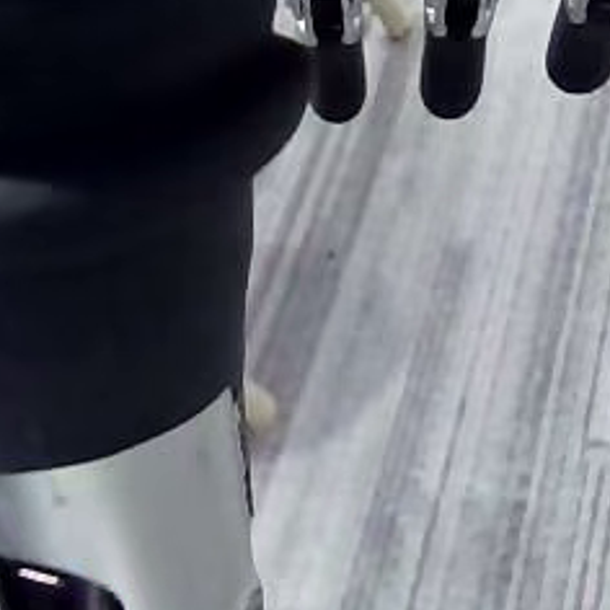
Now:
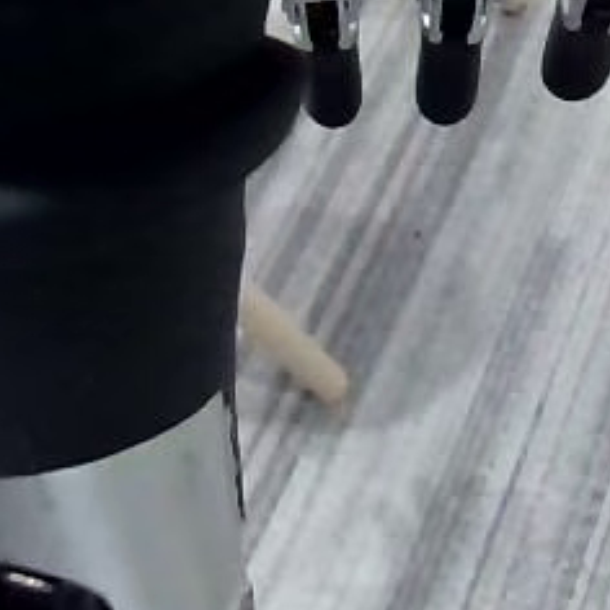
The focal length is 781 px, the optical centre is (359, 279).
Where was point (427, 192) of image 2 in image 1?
[337, 214]
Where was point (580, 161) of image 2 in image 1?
[475, 167]
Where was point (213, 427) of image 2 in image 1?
on the gripper
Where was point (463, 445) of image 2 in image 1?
[393, 452]
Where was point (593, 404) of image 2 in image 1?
[510, 393]
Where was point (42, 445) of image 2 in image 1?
on the gripper
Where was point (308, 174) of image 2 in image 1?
hidden
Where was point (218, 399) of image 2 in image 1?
on the gripper
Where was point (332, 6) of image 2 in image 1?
on the gripper
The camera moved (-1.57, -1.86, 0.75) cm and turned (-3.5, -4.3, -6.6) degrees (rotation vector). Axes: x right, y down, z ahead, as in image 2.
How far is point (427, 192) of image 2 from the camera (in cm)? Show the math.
Match in image 1: (337, 214)
Lens distortion: small
Without the rotation = (337, 214) rotated by (3.5, 4.3, 6.6) degrees = (406, 167)
Shift in y = 167 - 192 = -25 px
Pixels from centre = 167 - 279 = -112 px
Depth = (focal length * move down - pixels from centre * move ahead) / shift = (781 * (-1.86) - (-112) * 0.75) / (-25) = (-1452.66 - (-84)) / (-25) = -1368.66 / (-25) = 54.7 cm
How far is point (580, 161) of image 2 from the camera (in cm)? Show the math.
Match in image 1: (475, 167)
Lens distortion: small
Without the rotation = (475, 167) rotated by (3.5, 4.3, 6.6) degrees = (552, 134)
Shift in x = 552 - 580 = -28 px
Pixels from centre = 552 - 359 = 193 px
Depth = (focal length * move right - pixels from centre * move ahead) / shift = (781 * (-1.57) - 193 * 0.75) / (-28) = (-1226.17 - 144.75) / (-28) = -1370.92 / (-28) = 49.0 cm
